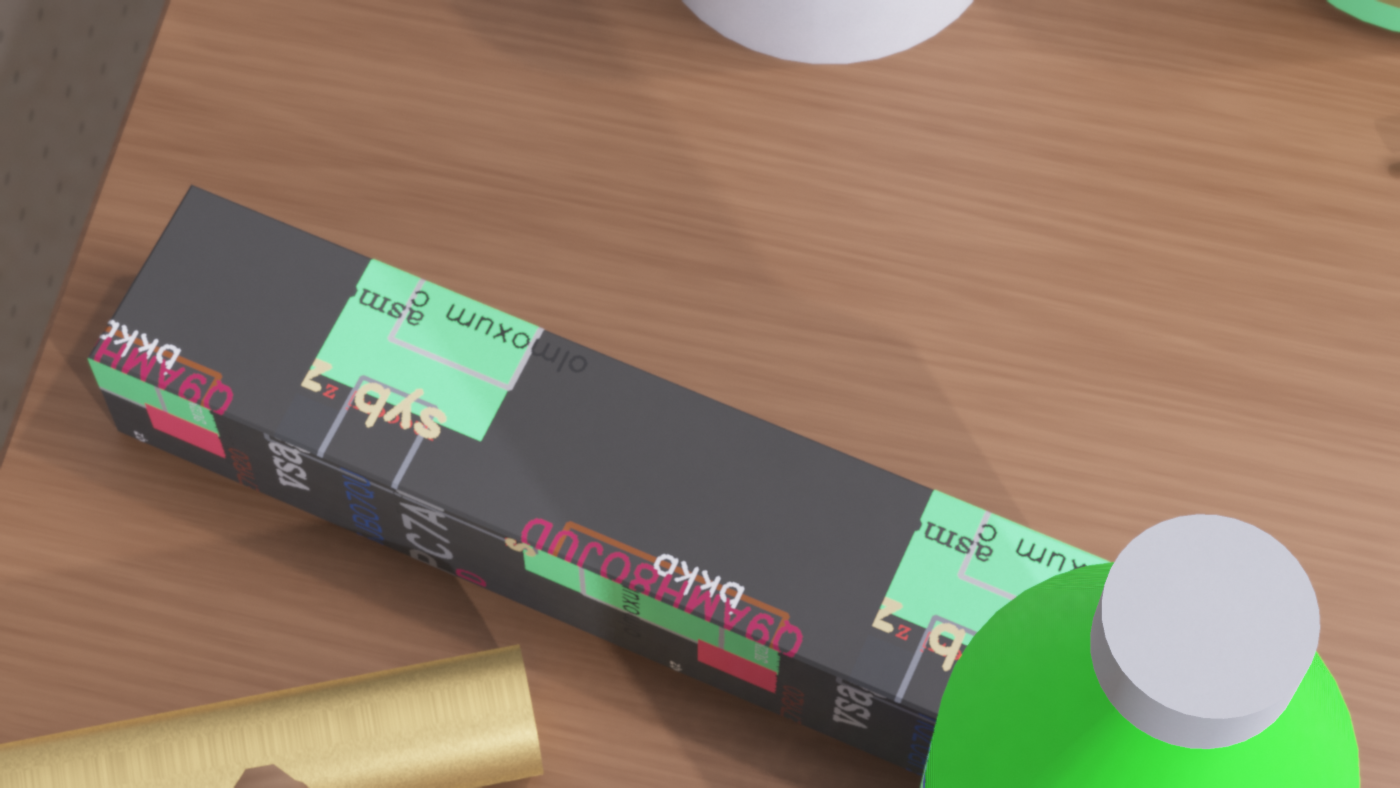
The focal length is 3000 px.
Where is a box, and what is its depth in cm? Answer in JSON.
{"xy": [561, 476], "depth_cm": 60.6}
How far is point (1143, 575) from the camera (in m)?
0.415
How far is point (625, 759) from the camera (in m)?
0.620
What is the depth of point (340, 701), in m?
0.599
